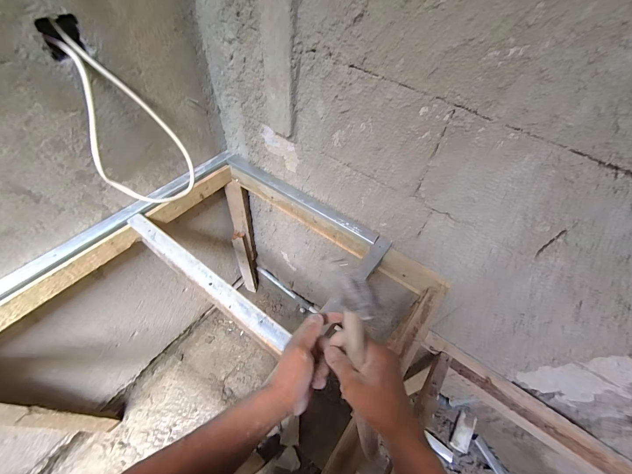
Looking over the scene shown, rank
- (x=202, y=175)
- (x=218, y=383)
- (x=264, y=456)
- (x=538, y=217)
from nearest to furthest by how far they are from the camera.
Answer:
(x=538, y=217)
(x=202, y=175)
(x=264, y=456)
(x=218, y=383)

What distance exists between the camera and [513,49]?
358 millimetres

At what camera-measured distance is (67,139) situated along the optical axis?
54.5 centimetres

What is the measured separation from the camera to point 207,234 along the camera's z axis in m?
1.040

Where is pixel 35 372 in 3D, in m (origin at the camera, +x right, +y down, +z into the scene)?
(-0.735, 0.356, 0.726)

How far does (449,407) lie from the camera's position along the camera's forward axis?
45.60 inches

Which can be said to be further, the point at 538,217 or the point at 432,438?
the point at 432,438

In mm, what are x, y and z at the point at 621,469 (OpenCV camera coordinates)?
(731, 558, 663)

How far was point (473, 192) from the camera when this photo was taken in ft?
1.658

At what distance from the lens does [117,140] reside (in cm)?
61.6

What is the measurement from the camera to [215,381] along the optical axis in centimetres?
128.5

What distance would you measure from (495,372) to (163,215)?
40.42 inches

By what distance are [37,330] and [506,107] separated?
1085mm

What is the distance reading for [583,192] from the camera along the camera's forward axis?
403 millimetres

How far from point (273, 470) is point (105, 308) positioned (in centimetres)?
89.2

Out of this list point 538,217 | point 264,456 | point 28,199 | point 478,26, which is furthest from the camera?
point 264,456

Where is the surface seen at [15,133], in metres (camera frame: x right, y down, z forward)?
(-0.522, -0.180, 0.480)

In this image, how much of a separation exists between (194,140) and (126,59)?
0.800 ft

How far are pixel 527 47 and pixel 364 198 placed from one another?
38.8 centimetres

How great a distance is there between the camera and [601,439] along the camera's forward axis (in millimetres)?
723

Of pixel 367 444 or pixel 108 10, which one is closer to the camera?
pixel 367 444

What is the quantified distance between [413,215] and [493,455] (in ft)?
3.697

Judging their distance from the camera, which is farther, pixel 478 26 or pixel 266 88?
pixel 266 88
